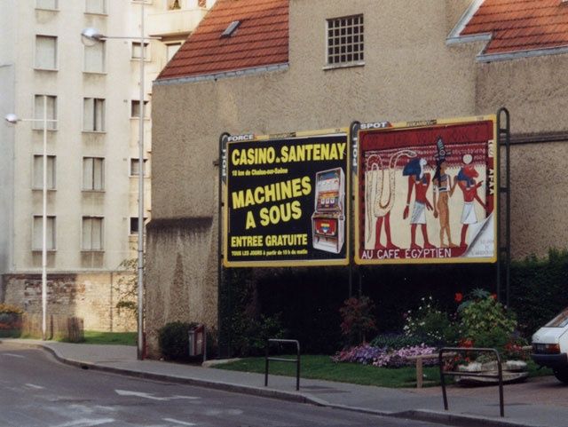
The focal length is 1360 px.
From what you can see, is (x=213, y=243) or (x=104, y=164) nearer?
(x=213, y=243)

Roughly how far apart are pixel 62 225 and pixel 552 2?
140ft

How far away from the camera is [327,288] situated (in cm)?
3447

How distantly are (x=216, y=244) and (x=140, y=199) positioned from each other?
2559 millimetres

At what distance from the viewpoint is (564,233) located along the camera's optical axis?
30.6m

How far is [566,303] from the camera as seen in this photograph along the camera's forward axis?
1182 inches

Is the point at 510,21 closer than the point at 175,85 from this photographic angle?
Yes

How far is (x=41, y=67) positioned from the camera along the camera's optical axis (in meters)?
70.5

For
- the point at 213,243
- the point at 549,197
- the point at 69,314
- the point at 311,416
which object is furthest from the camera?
the point at 69,314

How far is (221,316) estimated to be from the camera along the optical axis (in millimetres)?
34844

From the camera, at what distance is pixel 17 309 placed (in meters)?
61.6

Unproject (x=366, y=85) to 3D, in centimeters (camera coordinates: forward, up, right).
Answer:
(3441, 324, 208)

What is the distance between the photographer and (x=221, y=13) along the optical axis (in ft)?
132

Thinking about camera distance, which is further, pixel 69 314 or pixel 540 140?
pixel 69 314

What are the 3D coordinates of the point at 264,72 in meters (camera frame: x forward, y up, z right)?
(36.41, 3.79, -0.51)

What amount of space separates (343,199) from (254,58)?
21.1 feet

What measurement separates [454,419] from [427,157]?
11575 millimetres

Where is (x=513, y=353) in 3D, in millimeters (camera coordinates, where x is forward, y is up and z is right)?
(26984, -2788, 4562)

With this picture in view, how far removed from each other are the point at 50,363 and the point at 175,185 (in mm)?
6256

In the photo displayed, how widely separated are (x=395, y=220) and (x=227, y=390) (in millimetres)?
6297

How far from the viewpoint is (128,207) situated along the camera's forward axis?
237ft

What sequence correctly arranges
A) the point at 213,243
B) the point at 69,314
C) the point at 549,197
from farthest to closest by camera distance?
the point at 69,314
the point at 213,243
the point at 549,197

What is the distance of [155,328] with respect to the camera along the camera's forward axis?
38.3 meters
